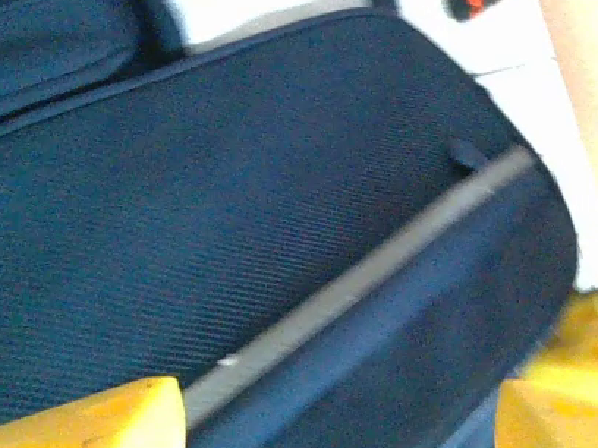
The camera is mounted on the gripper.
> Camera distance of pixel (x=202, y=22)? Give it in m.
0.235 meters
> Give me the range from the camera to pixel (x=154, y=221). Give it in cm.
18.8 centimeters
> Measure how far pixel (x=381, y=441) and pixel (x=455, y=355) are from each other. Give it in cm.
4.1 centimeters
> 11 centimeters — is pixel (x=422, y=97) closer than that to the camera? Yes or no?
no
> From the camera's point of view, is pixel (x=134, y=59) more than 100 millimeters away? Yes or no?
yes
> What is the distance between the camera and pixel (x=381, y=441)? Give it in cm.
17.6 centimeters
